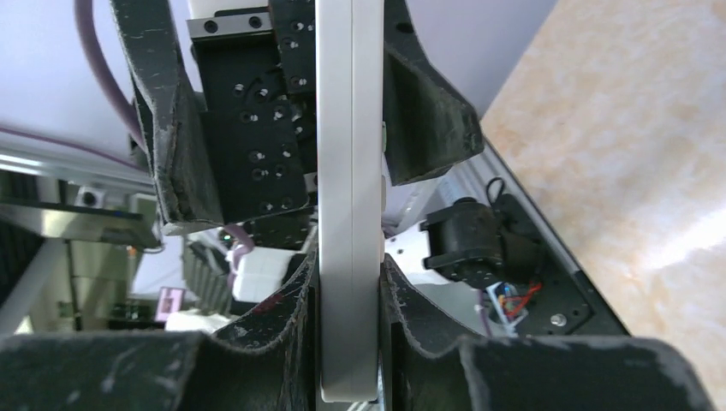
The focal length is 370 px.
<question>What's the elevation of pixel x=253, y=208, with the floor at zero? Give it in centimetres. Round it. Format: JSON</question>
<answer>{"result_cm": 36}</answer>
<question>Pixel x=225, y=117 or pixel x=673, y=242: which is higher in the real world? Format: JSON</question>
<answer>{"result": "pixel x=225, y=117"}</answer>
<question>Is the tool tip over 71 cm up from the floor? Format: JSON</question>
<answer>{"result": false}</answer>
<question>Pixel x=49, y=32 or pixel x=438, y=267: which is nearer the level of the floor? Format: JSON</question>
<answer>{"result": "pixel x=438, y=267"}</answer>
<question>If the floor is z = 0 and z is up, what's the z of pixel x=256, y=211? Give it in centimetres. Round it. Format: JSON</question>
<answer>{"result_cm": 36}</answer>
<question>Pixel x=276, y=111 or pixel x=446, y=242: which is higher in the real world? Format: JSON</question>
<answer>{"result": "pixel x=276, y=111"}</answer>
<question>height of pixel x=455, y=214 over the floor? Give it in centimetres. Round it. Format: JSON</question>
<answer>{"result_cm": 14}</answer>
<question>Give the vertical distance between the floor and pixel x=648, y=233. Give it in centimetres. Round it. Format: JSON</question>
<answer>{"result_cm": 0}</answer>
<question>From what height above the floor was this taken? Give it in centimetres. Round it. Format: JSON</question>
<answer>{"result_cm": 38}</answer>
